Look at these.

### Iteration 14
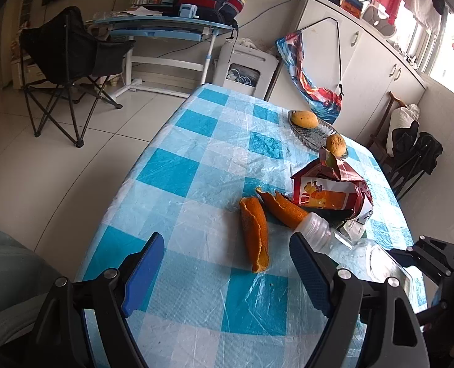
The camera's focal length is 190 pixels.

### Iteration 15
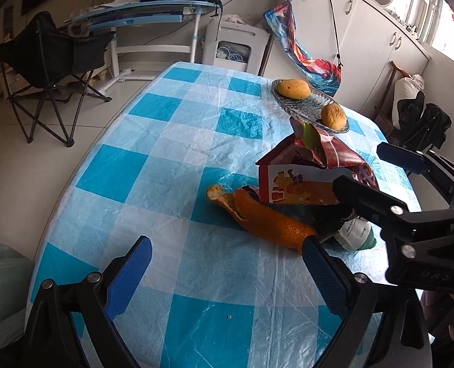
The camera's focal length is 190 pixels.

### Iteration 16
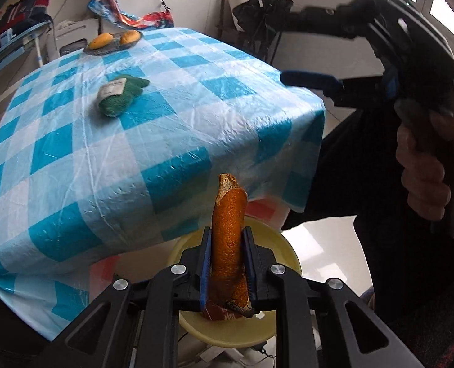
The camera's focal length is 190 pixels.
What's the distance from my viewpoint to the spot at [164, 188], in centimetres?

13.4

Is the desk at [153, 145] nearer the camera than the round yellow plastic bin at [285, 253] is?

yes

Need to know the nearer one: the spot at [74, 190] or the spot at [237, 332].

spot at [74, 190]

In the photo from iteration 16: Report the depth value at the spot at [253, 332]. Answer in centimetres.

22.9

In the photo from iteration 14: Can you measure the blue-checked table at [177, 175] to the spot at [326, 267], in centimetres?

16.3

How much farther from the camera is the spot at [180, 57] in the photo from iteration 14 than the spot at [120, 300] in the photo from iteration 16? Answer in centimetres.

107.4

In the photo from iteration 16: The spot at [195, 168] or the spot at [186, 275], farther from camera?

spot at [195, 168]

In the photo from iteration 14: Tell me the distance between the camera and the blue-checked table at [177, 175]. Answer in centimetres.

19.5

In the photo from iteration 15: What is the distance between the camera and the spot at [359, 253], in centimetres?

14.3

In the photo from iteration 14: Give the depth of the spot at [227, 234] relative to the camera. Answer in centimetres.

16.6

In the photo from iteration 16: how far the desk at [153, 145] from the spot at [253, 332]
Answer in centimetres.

29.6

